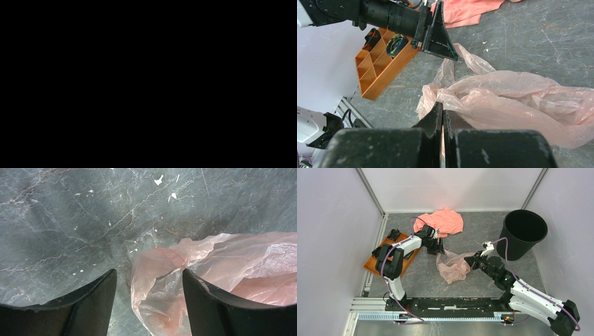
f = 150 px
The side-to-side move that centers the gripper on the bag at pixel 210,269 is 7.4 cm to the right.
